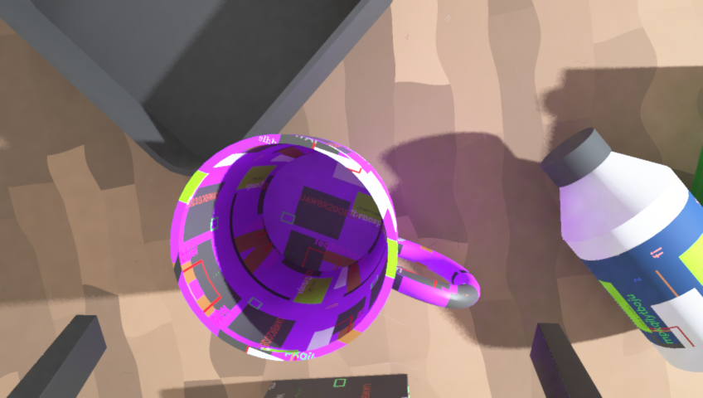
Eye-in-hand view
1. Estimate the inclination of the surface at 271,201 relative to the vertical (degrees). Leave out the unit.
90
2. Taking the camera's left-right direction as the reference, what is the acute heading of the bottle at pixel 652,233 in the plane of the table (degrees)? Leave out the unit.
49
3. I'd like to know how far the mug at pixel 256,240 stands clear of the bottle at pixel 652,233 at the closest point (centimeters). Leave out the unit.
5.1
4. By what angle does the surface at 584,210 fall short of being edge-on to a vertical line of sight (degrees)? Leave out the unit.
35
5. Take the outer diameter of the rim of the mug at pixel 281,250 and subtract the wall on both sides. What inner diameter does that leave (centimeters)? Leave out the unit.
8.2
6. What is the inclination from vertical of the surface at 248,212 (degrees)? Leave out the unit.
7
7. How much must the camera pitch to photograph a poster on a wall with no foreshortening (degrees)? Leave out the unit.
81
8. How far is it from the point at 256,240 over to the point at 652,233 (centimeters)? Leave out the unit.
19.3
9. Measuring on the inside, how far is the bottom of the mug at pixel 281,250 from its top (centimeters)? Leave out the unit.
9.5
